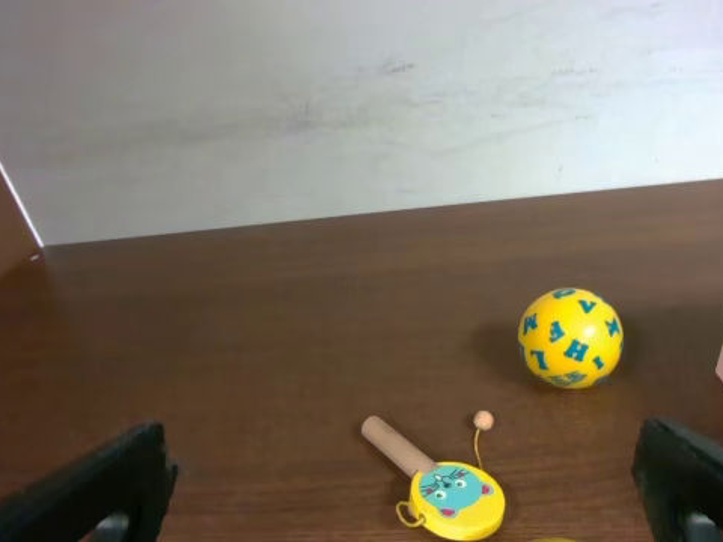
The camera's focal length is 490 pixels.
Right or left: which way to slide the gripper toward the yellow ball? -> The yellow ball? right.
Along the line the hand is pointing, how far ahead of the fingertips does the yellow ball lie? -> About 0.194 m, forward only.
